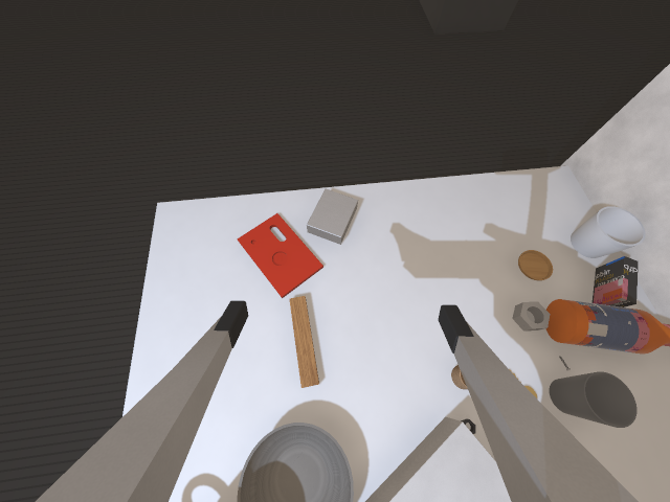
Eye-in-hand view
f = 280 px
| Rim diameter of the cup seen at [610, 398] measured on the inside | 2.1 in |
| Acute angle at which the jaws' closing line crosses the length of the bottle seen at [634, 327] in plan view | 6 degrees |
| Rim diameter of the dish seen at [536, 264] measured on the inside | 2.0 in |
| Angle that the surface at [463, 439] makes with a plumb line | 90 degrees |
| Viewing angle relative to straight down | 25 degrees |
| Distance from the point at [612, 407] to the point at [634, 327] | 4.2 in |
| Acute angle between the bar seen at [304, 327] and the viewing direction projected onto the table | 14 degrees |
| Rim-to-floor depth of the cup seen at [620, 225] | 2.3 in |
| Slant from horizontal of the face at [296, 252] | 0 degrees |
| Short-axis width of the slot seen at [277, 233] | 0.5 in |
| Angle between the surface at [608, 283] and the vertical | 0 degrees |
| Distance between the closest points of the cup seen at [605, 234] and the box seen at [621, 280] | 0.5 in |
